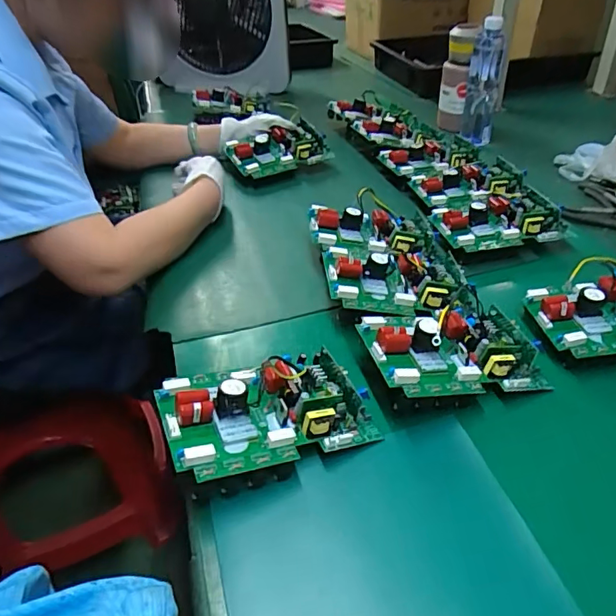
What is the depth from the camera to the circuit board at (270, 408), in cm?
43.3
